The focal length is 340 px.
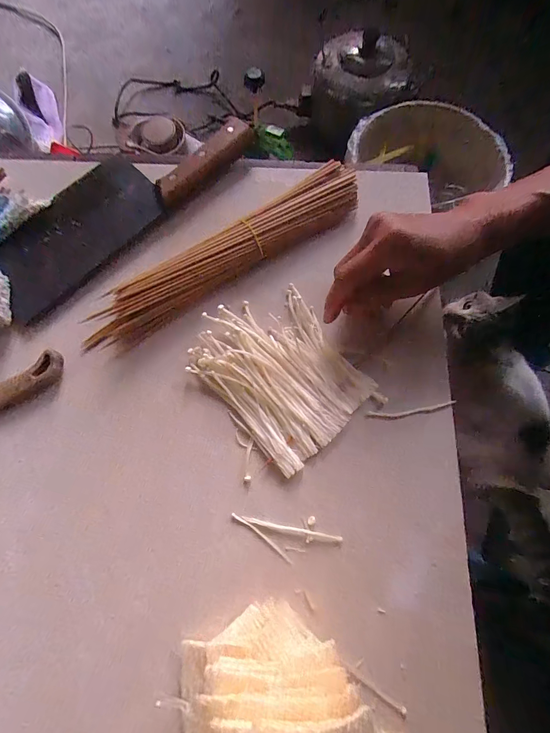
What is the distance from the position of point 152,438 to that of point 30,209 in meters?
0.246

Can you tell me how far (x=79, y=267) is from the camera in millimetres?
320

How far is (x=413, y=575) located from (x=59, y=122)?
1.186 m

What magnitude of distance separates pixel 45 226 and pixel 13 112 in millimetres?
435

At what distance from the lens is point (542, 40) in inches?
21.70

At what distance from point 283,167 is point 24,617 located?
46.2cm

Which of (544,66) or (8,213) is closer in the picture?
(8,213)

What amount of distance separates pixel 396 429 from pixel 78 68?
1195 mm

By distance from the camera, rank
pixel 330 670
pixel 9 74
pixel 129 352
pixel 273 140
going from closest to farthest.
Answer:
1. pixel 330 670
2. pixel 129 352
3. pixel 273 140
4. pixel 9 74

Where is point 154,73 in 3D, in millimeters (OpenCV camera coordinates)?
(-377, -917, 1069)

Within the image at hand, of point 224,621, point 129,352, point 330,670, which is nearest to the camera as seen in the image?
point 330,670

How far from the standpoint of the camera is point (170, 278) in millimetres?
295

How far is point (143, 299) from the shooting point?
291mm

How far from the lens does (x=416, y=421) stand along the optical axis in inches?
11.69

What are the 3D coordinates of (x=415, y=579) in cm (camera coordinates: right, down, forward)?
(10.9, 16.5, 26.4)

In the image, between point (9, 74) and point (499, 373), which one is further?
point (9, 74)

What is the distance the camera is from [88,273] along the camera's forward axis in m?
0.321

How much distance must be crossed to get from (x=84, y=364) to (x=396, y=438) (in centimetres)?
28.1

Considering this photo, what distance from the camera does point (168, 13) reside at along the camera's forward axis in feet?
2.902

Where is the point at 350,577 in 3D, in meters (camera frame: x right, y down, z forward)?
(0.059, 0.163, 0.264)

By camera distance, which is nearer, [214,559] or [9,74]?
[214,559]

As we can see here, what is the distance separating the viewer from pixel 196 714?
0.191 metres

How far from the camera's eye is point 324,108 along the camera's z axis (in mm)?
862
